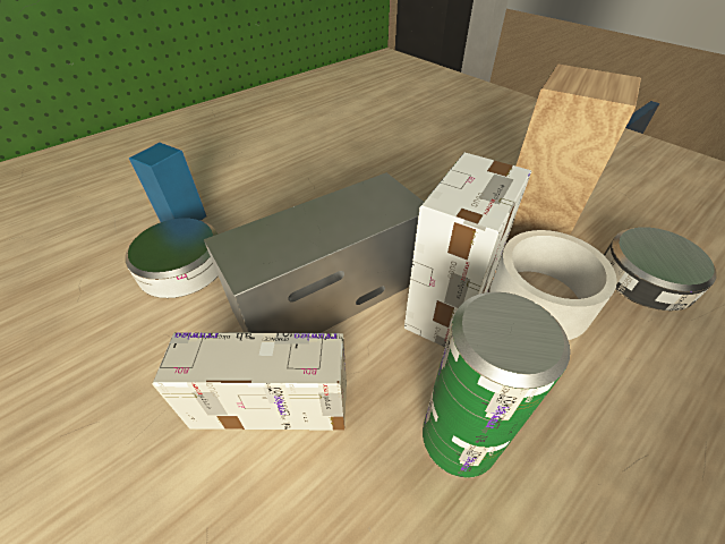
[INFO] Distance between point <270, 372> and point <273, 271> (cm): 7.0 cm
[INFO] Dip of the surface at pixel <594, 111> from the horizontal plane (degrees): 90 deg
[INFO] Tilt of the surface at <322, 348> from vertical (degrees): 90 deg
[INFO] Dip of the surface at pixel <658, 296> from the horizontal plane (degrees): 90 deg
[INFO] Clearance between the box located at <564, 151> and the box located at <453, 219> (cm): 8.6 cm
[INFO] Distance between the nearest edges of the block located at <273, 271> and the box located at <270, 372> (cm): 1.6 cm
